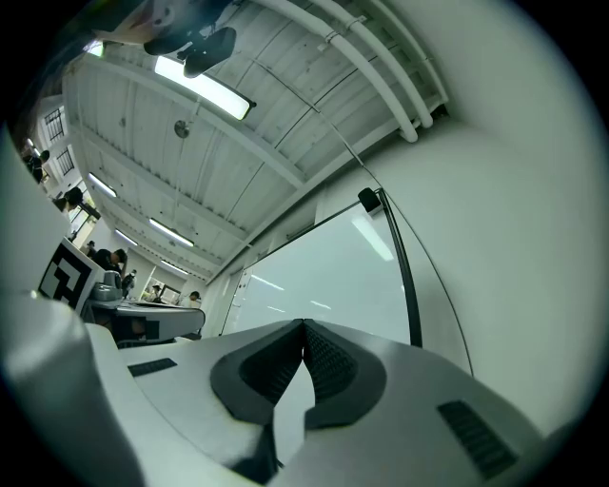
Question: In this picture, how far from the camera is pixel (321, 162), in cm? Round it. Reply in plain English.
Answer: Pixel (321, 162) lies at roughly 150 cm from the camera.

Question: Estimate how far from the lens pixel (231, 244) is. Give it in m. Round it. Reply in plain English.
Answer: In this image, the depth of pixel (231, 244) is roughly 3.25 m.

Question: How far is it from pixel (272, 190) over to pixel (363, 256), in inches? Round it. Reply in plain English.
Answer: The straight-line distance between pixel (272, 190) and pixel (363, 256) is 72 in.

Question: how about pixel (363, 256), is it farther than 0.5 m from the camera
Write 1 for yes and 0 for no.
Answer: 0

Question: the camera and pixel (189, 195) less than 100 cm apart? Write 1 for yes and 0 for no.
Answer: 0

